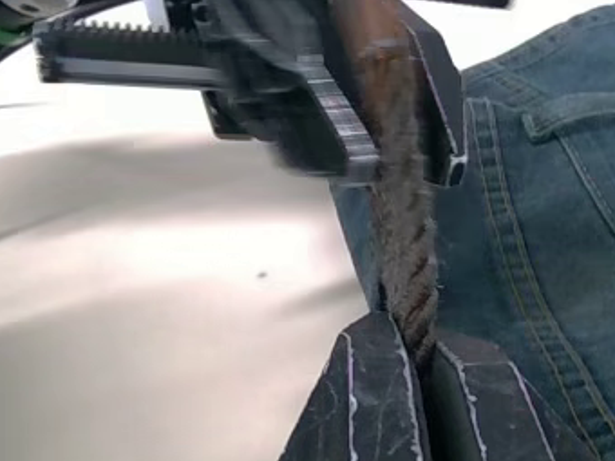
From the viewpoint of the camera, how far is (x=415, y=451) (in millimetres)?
63

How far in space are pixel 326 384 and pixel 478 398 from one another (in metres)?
0.02

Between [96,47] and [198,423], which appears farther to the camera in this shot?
[198,423]

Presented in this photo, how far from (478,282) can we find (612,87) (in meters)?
0.15

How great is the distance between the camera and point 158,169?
0.35 metres

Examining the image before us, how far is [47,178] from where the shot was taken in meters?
0.36

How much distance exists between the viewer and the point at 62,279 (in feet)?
1.00

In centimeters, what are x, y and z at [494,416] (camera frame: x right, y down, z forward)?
(1.8, 1.8, 6.7)

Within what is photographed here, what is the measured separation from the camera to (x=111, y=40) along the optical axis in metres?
0.16

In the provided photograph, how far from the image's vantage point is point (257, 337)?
0.27 metres

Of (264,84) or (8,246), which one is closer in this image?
(264,84)

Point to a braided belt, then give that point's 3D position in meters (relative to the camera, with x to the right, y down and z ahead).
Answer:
(404, 217), at (0.013, -0.002, 0.092)

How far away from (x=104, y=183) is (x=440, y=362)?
0.969ft

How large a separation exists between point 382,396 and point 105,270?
0.830ft

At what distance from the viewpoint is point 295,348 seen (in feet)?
0.85

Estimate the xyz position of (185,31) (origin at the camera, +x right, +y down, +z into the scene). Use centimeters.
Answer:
(-2.9, -4.7, 17.4)

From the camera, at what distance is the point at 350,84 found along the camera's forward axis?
0.418 ft

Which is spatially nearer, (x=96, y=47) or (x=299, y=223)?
(x=96, y=47)
